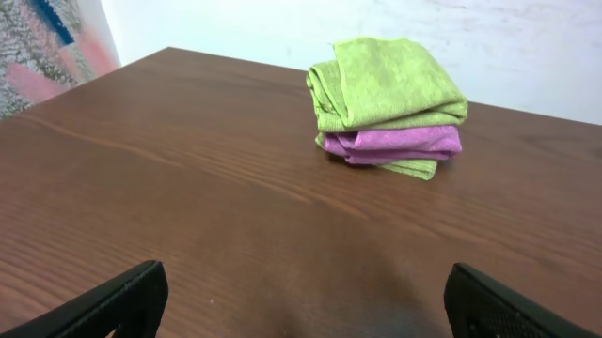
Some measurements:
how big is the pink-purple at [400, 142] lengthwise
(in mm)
about 147mm

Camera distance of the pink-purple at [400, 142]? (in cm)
about 32.5cm

